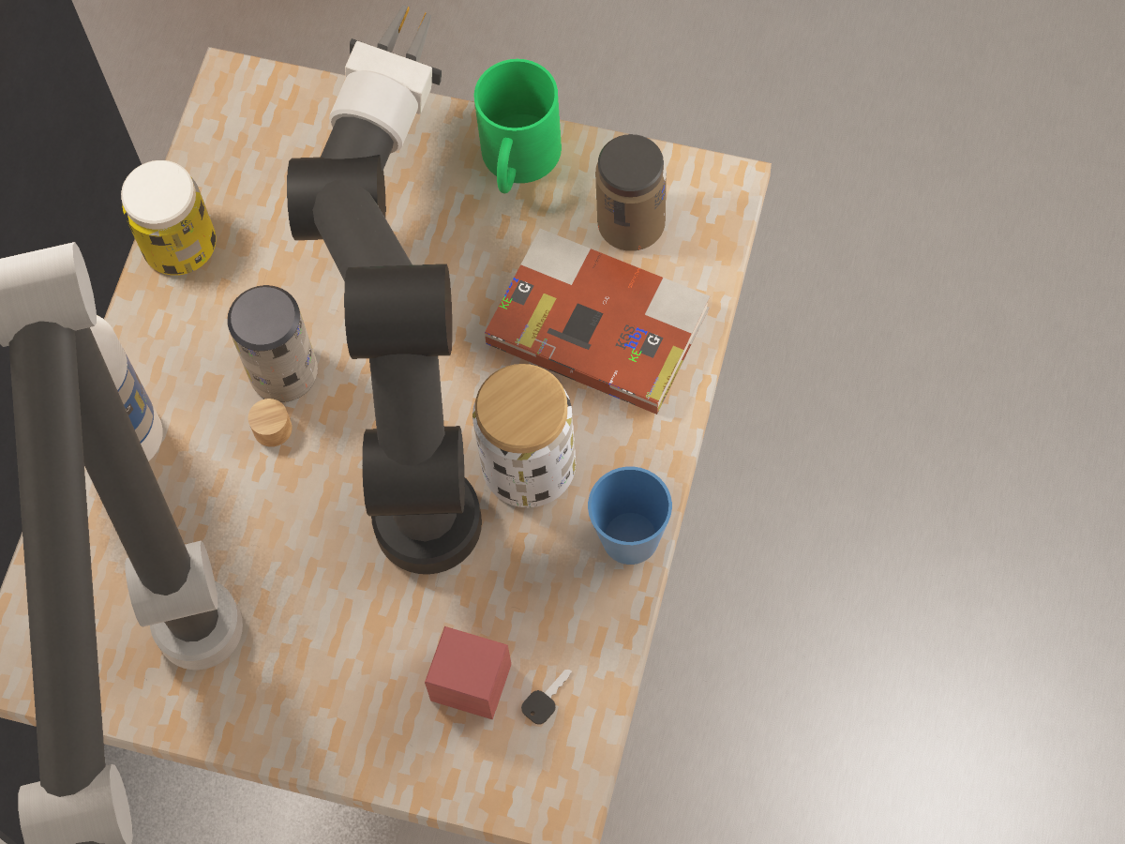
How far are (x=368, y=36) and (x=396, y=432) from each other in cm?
161.0

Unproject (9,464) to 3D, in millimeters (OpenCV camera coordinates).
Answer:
(-599, 46, 2291)

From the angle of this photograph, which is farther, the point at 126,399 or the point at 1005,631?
the point at 1005,631

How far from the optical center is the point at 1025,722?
9.171ft

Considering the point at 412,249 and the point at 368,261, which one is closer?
the point at 368,261

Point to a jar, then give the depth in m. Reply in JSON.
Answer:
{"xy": [525, 435], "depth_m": 1.832}

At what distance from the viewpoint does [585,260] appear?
79.85 inches

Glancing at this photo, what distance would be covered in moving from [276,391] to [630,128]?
1.322 metres

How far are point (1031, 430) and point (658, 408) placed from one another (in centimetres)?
112.5

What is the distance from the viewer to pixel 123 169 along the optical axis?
7.961 feet

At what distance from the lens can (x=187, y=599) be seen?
1779 mm

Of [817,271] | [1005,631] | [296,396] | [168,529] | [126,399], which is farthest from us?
[817,271]

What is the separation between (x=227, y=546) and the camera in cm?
195.1

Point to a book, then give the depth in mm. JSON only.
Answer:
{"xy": [597, 321], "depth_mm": 2002}

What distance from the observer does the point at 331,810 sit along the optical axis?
2.781 metres

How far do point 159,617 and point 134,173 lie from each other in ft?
1.480

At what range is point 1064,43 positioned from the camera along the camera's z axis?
126.46 inches

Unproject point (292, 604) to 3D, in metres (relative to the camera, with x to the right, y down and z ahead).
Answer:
(-0.246, 0.166, 1.926)

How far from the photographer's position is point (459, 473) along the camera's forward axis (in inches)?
71.23
